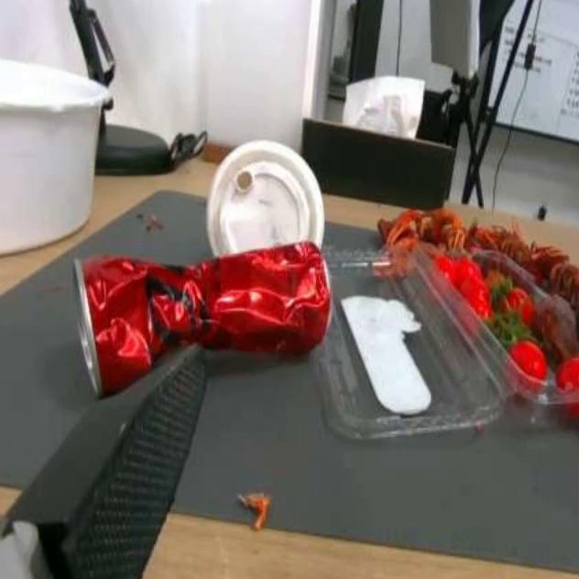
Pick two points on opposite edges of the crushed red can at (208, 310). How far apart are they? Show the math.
Physical span ≈ 12.8 cm
Edge pixels: (80, 329), (329, 293)
Apparent span = √((329 − 80)² + (329 − 293)²) = 252 px
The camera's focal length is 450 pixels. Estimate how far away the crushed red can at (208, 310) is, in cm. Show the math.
Distance = focal length × physical span ÷ apparent span = 450 × 12.8 ÷ 252 = 22.9 cm
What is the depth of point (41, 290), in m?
0.303
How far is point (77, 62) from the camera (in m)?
0.700
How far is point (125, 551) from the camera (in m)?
0.081
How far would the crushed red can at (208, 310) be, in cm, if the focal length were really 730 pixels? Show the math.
Distance = focal length × physical span ÷ apparent span = 730 × 12.8 ÷ 252 = 37.1 cm
